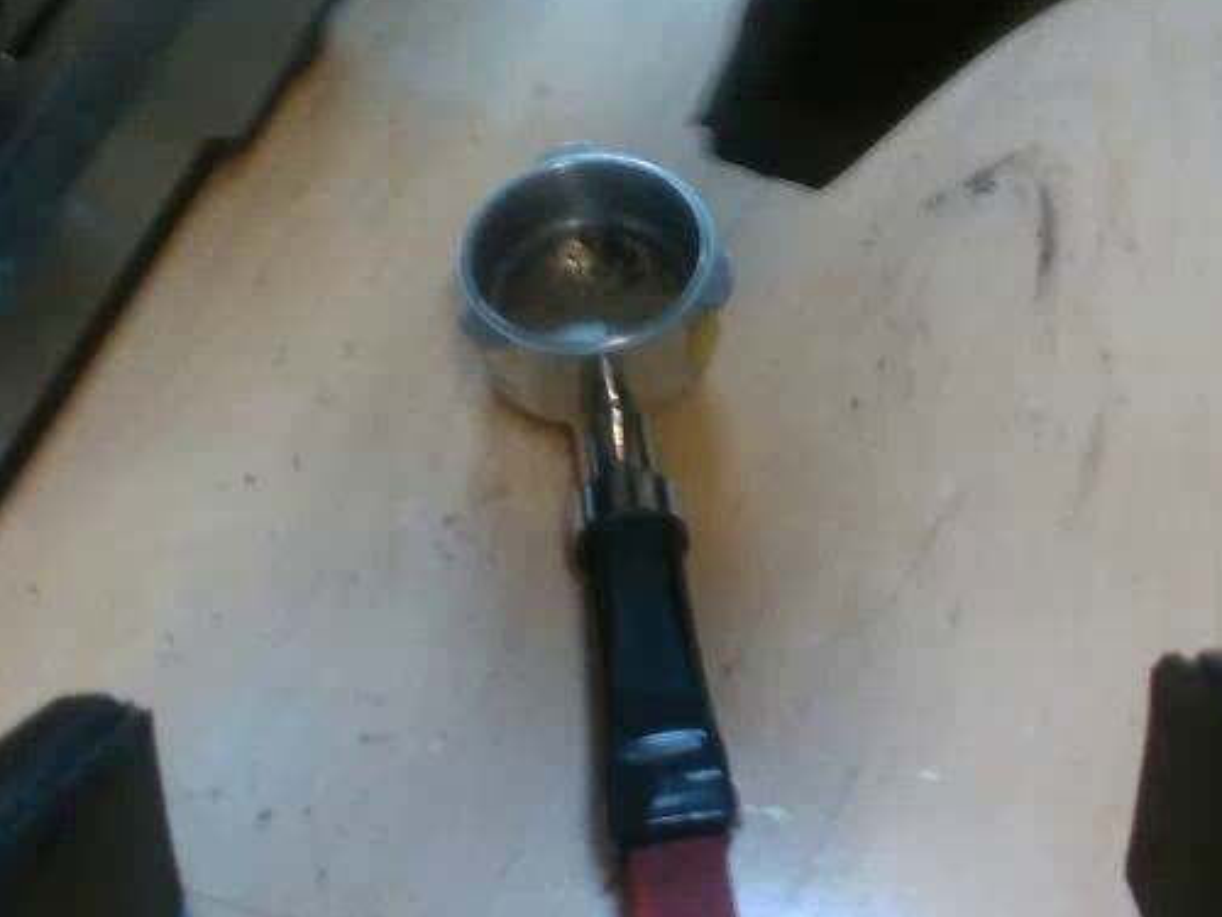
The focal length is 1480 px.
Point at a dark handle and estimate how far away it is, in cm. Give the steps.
Position in the image: (668, 773)
Edges: (629, 514), (676, 838)
Apparent size = √((676 − 629)² + (838 − 514)²) = 327 px
Actual size ≈ 7.0 cm
Depth = focal length × actual size ÷ apparent size = 1480 × 7.0 ÷ 327 = 31.7 cm
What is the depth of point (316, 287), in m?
0.380
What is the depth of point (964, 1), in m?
0.173
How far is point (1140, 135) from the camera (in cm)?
40.0
